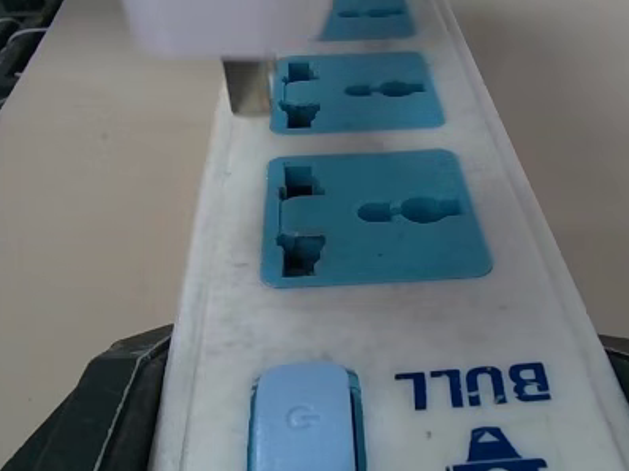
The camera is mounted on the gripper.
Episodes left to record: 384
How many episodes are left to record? There are 384 episodes left to record.
Estimate how far from the lens the power strip located at x=373, y=233 is. Use centimeters. Return JSON. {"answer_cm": 8.9}
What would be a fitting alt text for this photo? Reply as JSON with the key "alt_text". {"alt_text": "Close-up of a white power strip with blue sockets and a pale blue switch, lying on a beige surface with dark gripper fingers at either side"}
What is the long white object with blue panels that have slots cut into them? It is a power strip.
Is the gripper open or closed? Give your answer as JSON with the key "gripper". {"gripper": "open"}
